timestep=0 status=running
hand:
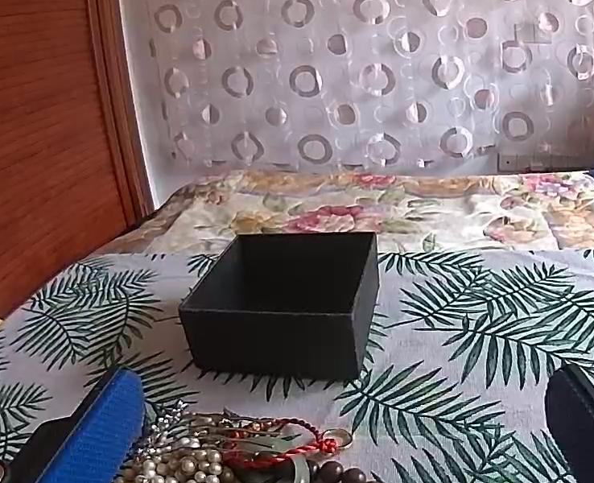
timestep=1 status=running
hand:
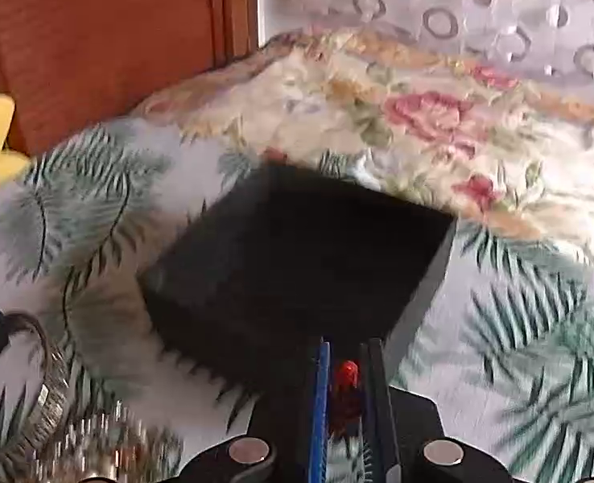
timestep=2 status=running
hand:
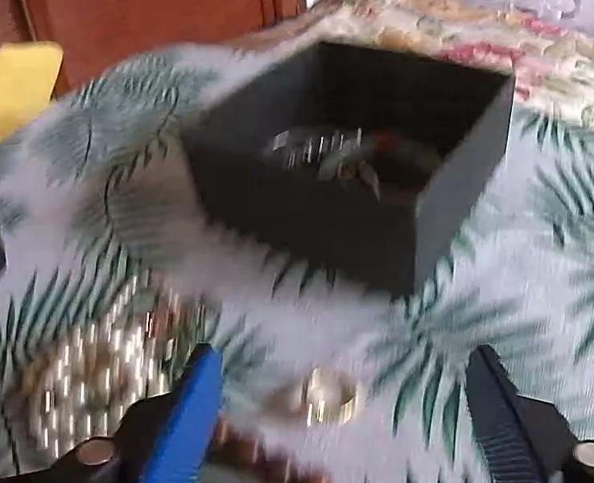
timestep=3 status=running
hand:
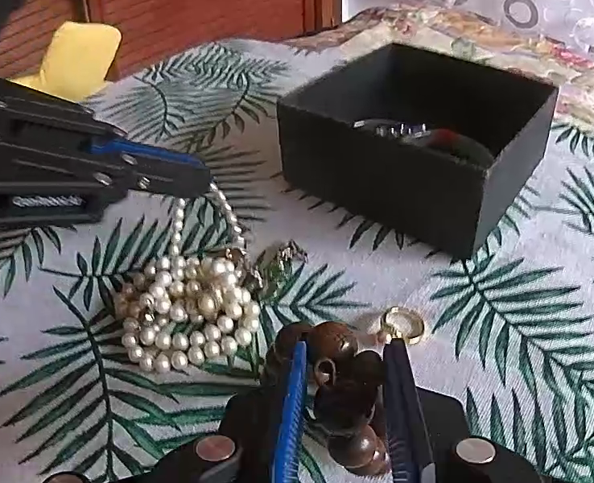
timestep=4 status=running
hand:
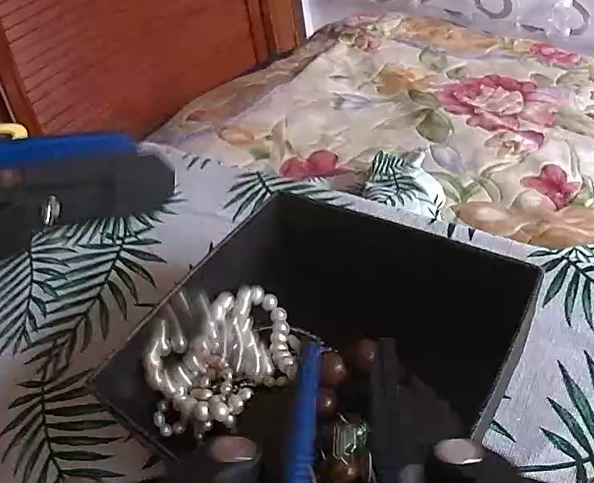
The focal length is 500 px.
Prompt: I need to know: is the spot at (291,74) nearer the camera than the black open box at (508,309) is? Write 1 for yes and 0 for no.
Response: 0

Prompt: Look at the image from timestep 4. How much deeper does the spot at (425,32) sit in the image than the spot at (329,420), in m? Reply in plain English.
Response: The range offset of the spot at (425,32) beyond the spot at (329,420) is 1.05 metres.

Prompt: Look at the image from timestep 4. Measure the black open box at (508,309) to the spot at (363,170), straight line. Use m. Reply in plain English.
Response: The estimated distance from the spot at (363,170) to the black open box at (508,309) is 0.65 metres.

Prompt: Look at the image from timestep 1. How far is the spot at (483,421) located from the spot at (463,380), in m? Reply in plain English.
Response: The segment joining the spot at (483,421) and the spot at (463,380) has a length of 0.03 metres.

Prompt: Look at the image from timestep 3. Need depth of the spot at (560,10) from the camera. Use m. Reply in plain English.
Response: From where the picture was taken, the spot at (560,10) is about 1.67 metres away.

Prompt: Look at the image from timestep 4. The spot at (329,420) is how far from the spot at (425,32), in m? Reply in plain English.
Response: The spot at (425,32) and the spot at (329,420) are 1.26 metres apart.

